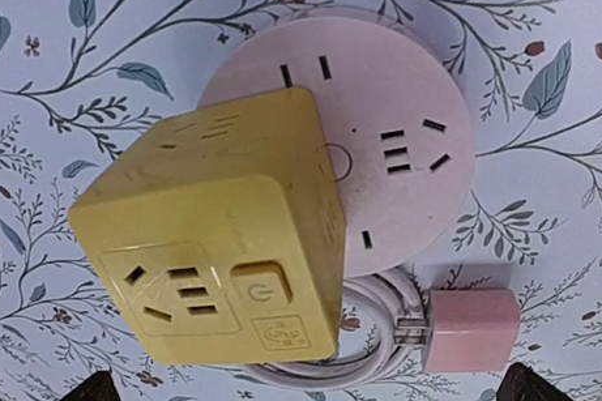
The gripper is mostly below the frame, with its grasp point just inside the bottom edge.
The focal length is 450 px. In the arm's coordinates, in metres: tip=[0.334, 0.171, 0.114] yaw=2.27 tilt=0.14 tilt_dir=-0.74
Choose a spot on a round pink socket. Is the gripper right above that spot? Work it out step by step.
Round pink socket: at (393, 110)
Where the gripper would land: (318, 342)
Error right in the image ≈ 0.018 m
Error up in the image ≈ 0.043 m
Image right, in the arm's axes = (cos(yaw), sin(yaw)) = (cos(2.27), sin(2.27)) = (-0.644, 0.765)
Image up, in the arm's axes = (-sin(yaw), cos(yaw)) = (-0.765, -0.644)
Move = error right × image right + error up × image up = 0.018 × (-0.644, 0.765) + 0.043 × (-0.765, -0.644) = (-0.044, -0.014) m
Goal = tip + move = (0.334, 0.171) + (-0.044, -0.014) = (0.290, 0.157) m
Distance to move = √((-0.044)² + (-0.014)²) = 0.046 m
Lined up (within 0.02 m)? 0.046 ≥ 0.02, so no
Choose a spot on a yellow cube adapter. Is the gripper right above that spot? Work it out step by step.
Yellow cube adapter: at (210, 230)
Where the gripper would land: (318, 342)
Error right in the image ≈ -0.024 m
Error up in the image ≈ 0.034 m
Image right, in the arm's axes = (cos(yaw), sin(yaw)) = (cos(2.27), sin(2.27)) = (-0.644, 0.765)
Image up, in the arm's axes = (-sin(yaw), cos(yaw)) = (-0.765, -0.644)
Move = error right × image right + error up × image up = -0.024 × (-0.644, 0.765) + 0.034 × (-0.765, -0.644) = (-0.011, -0.040) m
Goal = tip + move = (0.334, 0.171) + (-0.011, -0.040) = (0.323, 0.131) m
Distance to move = √((-0.011)² + (-0.040)²) = 0.041 m
Lined up (within 0.02 m)? 0.041 ≥ 0.02, so no
